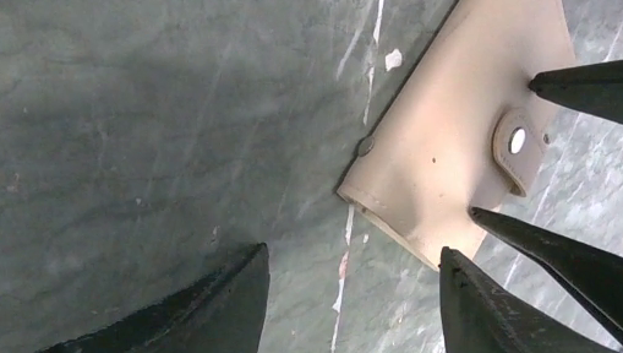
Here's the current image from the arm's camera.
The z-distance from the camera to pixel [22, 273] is 117 mm.
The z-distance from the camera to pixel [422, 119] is 161 mm.
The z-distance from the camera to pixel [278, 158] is 148 mm.
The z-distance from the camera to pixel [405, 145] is 160 mm.
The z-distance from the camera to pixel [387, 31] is 157 mm.
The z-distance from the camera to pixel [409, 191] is 166 mm.
